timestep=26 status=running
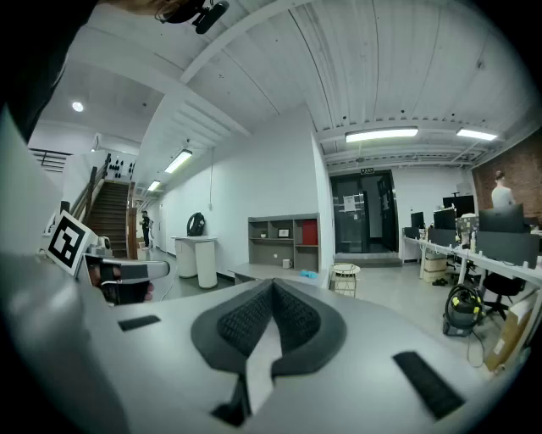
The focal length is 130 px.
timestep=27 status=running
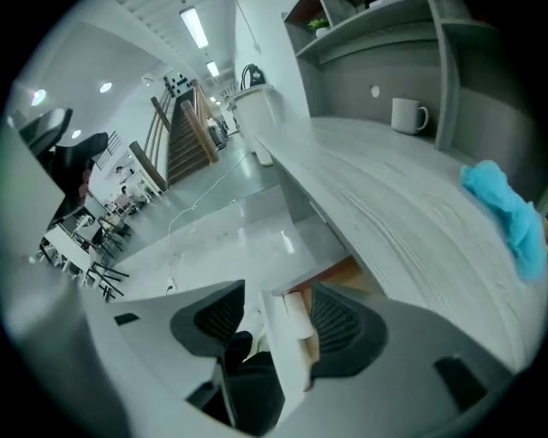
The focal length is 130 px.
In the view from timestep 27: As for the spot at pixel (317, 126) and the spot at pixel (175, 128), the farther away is the spot at pixel (175, 128).
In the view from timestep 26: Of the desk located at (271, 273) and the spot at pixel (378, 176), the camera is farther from the spot at pixel (378, 176).
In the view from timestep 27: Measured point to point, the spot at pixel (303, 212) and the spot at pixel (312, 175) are 0.87 metres apart.
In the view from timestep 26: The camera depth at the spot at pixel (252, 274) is 1.23 metres.
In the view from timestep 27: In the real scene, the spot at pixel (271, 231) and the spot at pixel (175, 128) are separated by 4.76 metres, point to point.
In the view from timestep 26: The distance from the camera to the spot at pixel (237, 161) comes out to 2.03 metres.
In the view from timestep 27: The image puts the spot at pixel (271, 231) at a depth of 1.11 metres.
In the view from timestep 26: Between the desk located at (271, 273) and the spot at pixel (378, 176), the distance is 4.31 metres.
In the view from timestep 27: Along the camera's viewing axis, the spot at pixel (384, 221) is 0.10 metres out.
